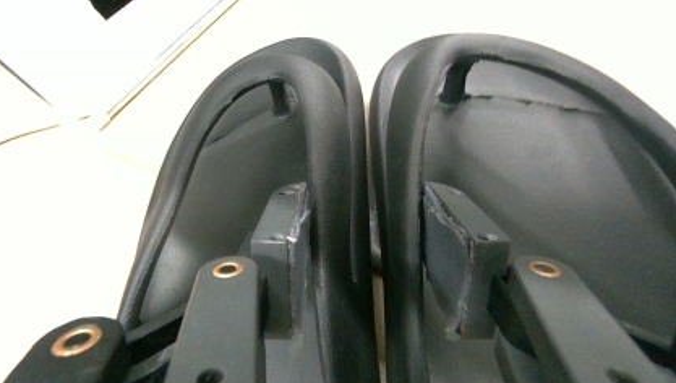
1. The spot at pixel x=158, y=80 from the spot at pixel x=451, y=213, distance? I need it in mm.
Approx. 297 millimetres
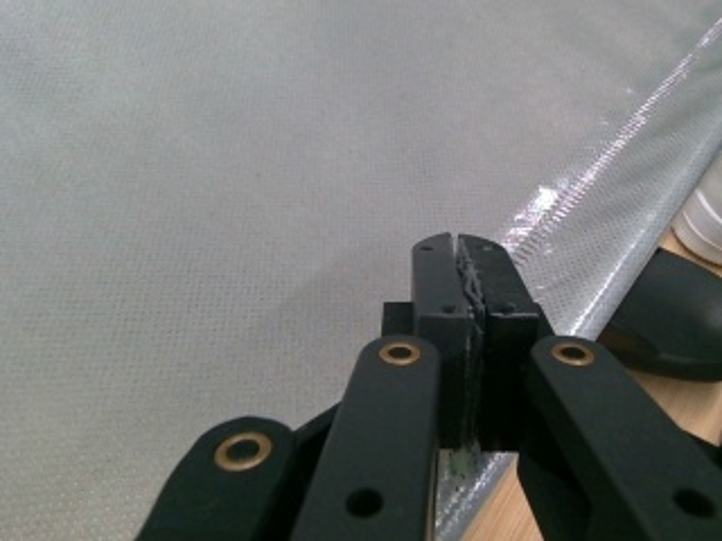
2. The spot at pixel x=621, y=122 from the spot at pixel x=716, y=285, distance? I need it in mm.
Approx. 210 millimetres
